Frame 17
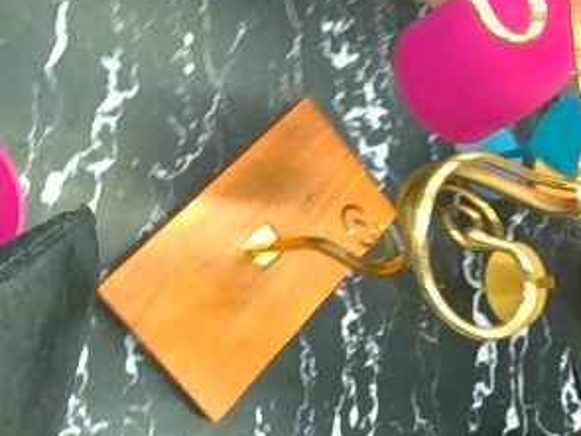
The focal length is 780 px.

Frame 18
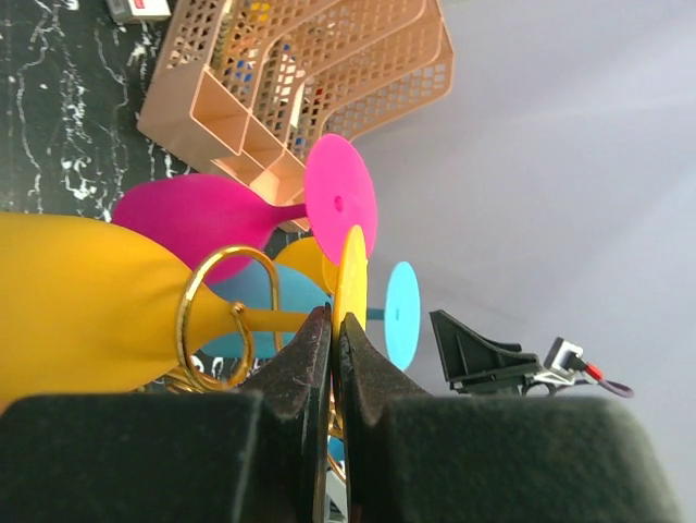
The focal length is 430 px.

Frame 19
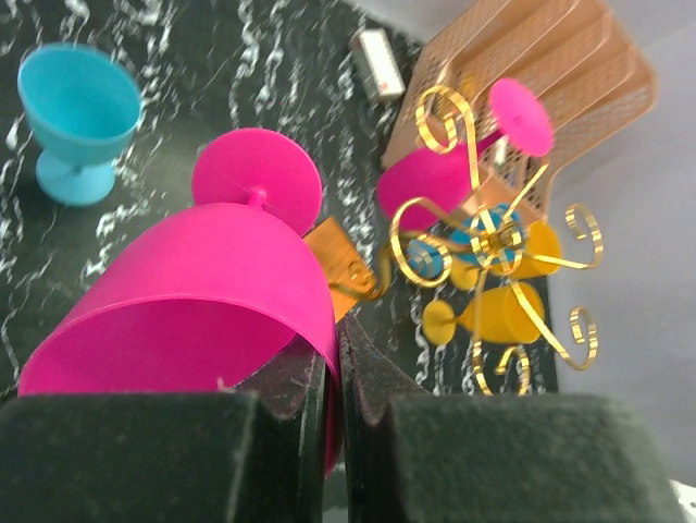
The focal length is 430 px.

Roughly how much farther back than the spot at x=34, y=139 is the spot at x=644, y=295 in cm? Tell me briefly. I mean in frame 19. It's 34.1 centimeters deeper.
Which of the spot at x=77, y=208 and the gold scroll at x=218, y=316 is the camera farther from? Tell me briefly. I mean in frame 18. The farther one is the spot at x=77, y=208.
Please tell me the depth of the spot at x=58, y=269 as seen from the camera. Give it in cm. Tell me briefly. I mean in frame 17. Its depth is about 13.3 centimeters.
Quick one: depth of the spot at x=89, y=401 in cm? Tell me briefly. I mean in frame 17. I'd estimate 50.4 centimeters.
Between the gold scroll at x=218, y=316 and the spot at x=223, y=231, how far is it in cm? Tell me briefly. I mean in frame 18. About 10.6 centimeters apart.
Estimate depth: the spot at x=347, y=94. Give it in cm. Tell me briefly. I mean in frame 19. I'd say 71.3 centimeters.
